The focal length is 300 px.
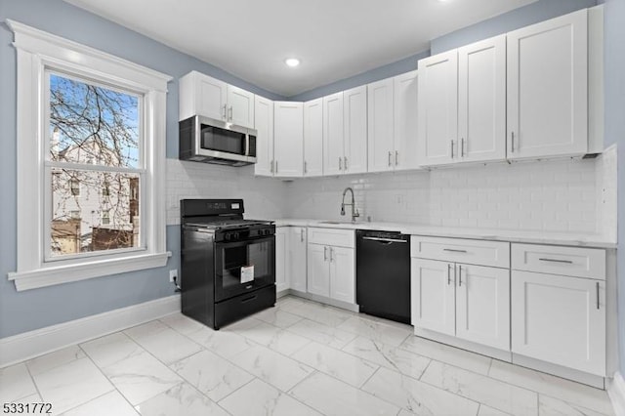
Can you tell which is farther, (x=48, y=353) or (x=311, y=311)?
(x=311, y=311)

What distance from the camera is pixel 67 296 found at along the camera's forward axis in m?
2.38

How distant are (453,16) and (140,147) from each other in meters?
3.13

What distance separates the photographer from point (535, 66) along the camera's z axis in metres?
2.21

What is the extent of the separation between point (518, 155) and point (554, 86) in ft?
1.72

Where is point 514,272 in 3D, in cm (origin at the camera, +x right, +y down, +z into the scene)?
(140, 45, 206)

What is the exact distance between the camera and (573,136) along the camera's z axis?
6.81ft

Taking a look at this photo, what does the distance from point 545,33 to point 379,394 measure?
2747 millimetres

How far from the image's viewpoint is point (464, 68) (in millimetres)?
2506

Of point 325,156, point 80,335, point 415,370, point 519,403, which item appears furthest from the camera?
point 325,156

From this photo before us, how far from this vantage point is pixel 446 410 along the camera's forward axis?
1.60 m

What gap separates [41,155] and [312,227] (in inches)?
95.8

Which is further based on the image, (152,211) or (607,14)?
(152,211)

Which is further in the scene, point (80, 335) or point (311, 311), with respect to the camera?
point (311, 311)

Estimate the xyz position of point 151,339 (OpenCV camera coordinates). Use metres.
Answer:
(-1.34, 1.10, 2.47)

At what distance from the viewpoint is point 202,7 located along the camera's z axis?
8.00 ft

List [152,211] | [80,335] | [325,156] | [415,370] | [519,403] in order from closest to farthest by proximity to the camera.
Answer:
1. [519,403]
2. [415,370]
3. [80,335]
4. [152,211]
5. [325,156]

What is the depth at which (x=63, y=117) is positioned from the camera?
2434mm

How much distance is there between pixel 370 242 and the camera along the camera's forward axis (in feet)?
9.55

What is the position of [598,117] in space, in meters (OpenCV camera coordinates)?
(1.95, -0.62, 2.02)

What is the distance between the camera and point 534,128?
87.4 inches

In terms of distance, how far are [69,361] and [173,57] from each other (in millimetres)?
2854

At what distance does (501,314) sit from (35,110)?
3720 mm
